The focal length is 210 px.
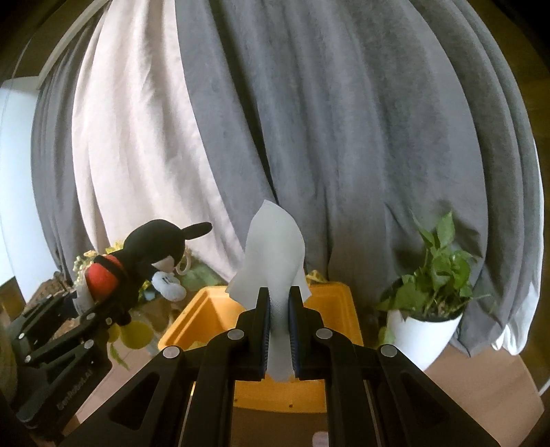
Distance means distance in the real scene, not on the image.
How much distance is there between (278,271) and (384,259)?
310 millimetres

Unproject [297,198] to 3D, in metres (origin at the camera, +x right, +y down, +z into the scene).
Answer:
(0.034, -0.066, 0.367)

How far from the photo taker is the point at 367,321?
0.434 meters

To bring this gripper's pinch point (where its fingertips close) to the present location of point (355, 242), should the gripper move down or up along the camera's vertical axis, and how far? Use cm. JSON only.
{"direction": "up", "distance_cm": 2.7}

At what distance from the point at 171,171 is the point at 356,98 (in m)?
0.358

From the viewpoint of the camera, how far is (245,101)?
1.044 feet

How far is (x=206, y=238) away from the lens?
428 mm

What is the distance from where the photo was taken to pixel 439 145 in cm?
23.7

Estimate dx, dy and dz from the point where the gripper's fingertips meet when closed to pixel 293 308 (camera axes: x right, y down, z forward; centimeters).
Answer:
(0.6, -0.3, -3.4)

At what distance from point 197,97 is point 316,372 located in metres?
0.482

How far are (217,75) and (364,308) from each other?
1.769 ft

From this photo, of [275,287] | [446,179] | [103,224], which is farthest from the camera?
[103,224]

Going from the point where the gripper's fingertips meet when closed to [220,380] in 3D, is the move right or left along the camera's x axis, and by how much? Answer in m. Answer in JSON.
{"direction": "left", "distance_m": 0.018}

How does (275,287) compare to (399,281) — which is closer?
(275,287)

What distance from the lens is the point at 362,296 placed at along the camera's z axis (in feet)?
1.288

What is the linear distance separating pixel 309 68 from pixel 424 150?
252 mm

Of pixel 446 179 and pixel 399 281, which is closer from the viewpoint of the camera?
pixel 446 179

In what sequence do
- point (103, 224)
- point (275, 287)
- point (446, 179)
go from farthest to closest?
point (103, 224) > point (446, 179) > point (275, 287)

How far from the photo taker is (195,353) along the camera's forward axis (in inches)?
2.58

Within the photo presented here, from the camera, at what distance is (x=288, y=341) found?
11.4cm

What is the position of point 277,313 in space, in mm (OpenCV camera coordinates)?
(0, 44, 117)

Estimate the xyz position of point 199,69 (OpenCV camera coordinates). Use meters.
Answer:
(-0.160, -0.339, 0.307)

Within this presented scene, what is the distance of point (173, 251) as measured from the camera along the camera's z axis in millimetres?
166

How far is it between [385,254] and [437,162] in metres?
0.194

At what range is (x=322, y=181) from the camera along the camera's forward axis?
1.243ft

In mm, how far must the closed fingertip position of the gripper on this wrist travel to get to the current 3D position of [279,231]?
40

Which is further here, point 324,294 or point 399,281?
point 324,294
